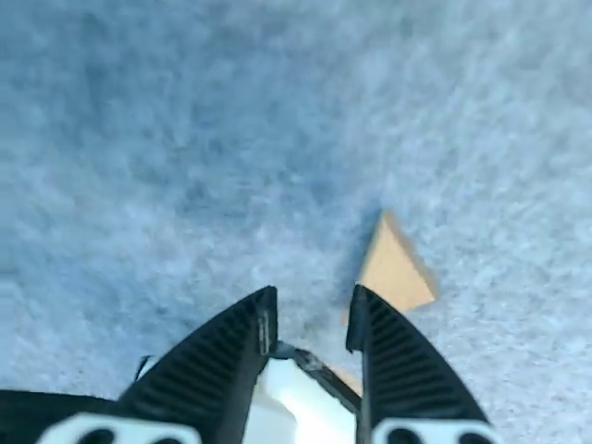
Operator: Depth to the spot at pixel (46, 150), please.
A: 128 mm B: 80 mm
Robot: A
Operator: Please report the distance between the lens and the spot at pixel (203, 276).
A: 297 mm B: 150 mm
Robot: B
Operator: Check whether the distance from the camera to the spot at pixel (15, 87) exceeds 60 mm.
A: No B: Yes
Robot: B
Operator: Quick one: depth of the spot at pixel (84, 133)?
A: 263 mm B: 57 mm C: 122 mm
Robot: C
